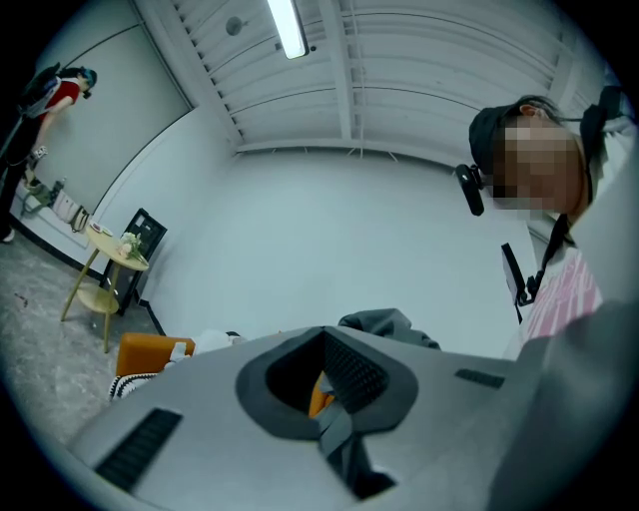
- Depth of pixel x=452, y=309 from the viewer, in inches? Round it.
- Roughly 25in
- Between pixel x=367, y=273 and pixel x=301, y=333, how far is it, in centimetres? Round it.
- Roughly 79cm
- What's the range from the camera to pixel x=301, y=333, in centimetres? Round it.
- Roughly 10cm
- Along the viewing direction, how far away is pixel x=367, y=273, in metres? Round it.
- Roughly 0.83m
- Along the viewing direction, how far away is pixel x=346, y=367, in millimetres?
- Roughly 79mm
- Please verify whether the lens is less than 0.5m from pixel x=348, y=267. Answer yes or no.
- No
